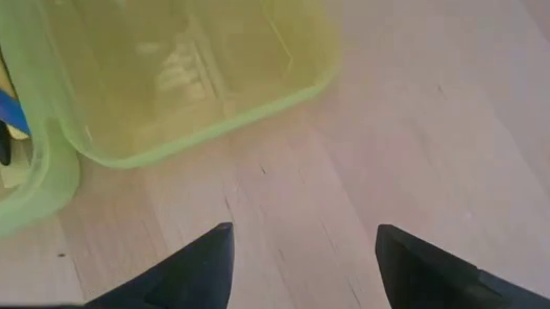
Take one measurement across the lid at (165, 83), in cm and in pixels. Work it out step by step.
Actual size ≈ 15.5 cm
Opposite edges: (42, 83), (320, 83)
Size in the image = 320 − 42 = 278 px
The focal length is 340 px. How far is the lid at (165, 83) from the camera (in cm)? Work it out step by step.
Depth = focal length × actual size ÷ size in the image = 340 × 15.5 ÷ 278 = 19.0 cm
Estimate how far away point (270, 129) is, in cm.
18.1
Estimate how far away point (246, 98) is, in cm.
18.5
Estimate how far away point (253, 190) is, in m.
0.175
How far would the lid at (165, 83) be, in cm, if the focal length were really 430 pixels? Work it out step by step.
Depth = focal length × actual size ÷ size in the image = 430 × 15.5 ÷ 278 = 24.0 cm
